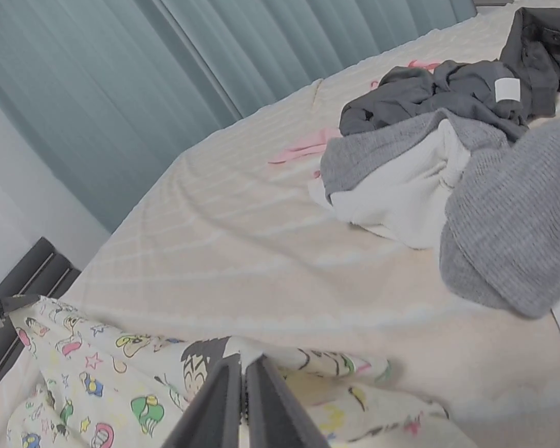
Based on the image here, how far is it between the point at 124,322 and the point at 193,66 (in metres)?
1.298

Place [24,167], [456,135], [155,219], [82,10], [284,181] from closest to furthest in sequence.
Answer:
[456,135] < [284,181] < [155,219] < [82,10] < [24,167]

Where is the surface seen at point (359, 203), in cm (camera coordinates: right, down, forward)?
(8.0, -2.1, 26.6)

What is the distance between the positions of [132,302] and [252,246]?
0.813 ft

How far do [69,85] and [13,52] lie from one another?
1.927 ft

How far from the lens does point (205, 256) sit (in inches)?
15.98

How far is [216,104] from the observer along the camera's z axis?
1.326 meters

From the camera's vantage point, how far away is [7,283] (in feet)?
3.987

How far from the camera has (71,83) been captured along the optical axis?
1233 mm

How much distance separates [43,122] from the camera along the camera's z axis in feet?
4.578

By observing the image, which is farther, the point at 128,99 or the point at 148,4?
the point at 128,99

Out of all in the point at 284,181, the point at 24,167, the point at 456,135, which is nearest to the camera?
the point at 456,135

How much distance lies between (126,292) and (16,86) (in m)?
2.092

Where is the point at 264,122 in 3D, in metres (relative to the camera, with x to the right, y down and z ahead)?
(-0.048, -0.355, 0.890)

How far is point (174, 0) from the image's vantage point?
0.966m

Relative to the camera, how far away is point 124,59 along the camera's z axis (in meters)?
1.161

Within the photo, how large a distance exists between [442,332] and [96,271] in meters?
0.791

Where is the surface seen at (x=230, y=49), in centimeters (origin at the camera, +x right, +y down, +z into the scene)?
(-21.5, -85.0, 113.0)

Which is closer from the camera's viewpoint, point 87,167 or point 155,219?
point 155,219

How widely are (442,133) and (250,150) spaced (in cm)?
55.3

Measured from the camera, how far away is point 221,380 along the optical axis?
0.232 feet

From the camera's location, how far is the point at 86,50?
1.105m
